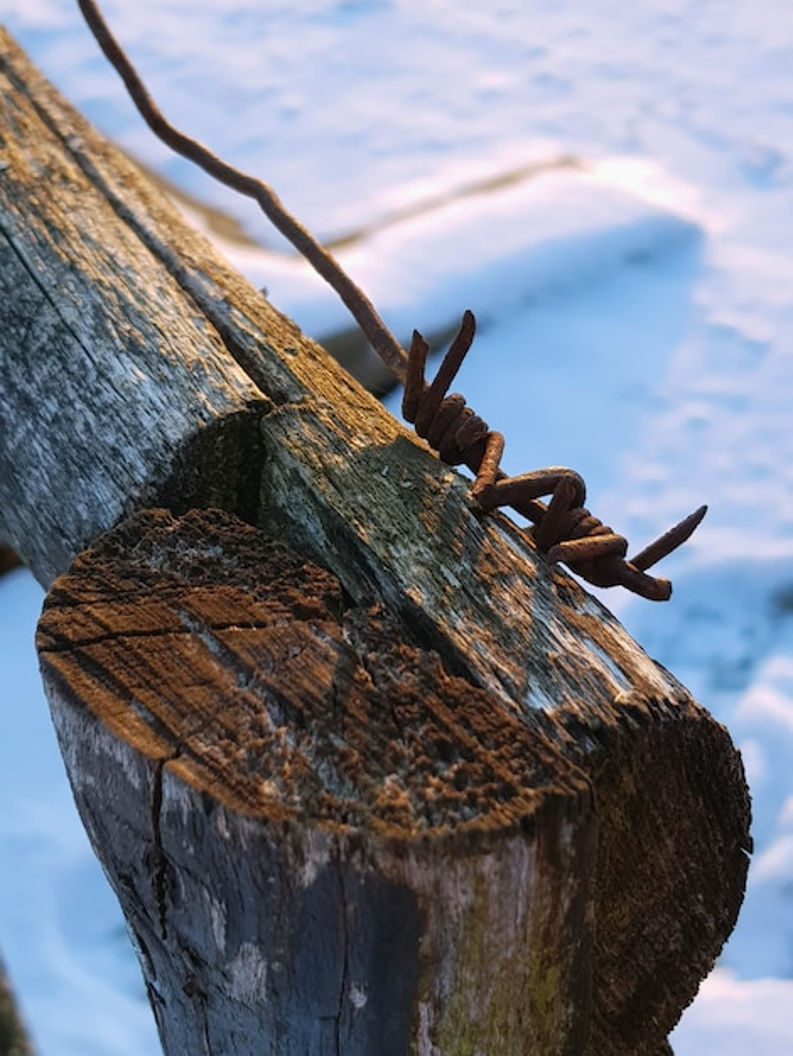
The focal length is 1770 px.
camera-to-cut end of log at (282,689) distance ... 29.2 cm
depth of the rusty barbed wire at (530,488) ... 34.4 cm
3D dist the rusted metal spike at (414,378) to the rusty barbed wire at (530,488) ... 3.7 cm
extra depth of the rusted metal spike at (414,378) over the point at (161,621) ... 5.7 cm
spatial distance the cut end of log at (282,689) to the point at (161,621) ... 2.7 cm
